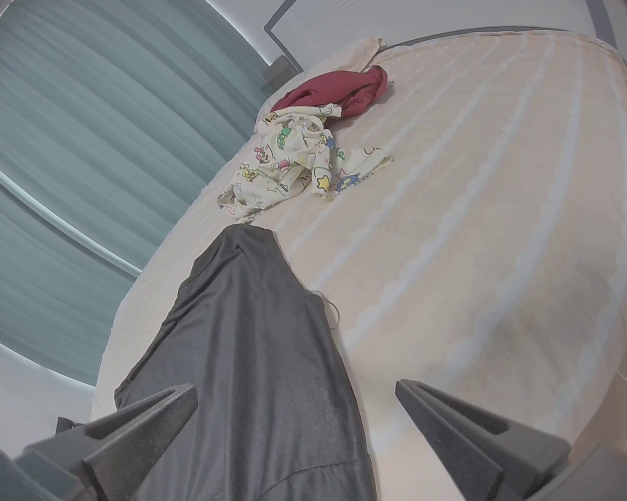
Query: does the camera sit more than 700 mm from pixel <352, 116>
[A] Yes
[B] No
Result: B
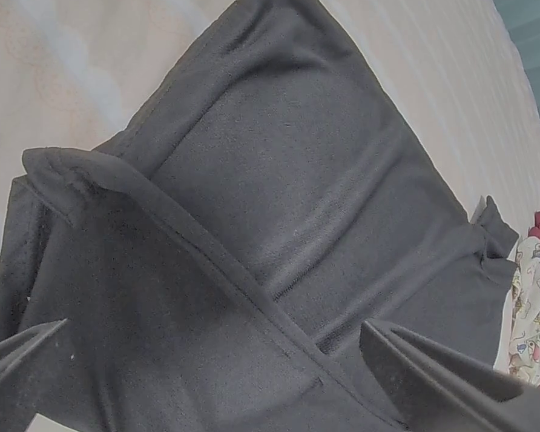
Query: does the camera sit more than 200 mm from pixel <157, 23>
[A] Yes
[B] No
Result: B
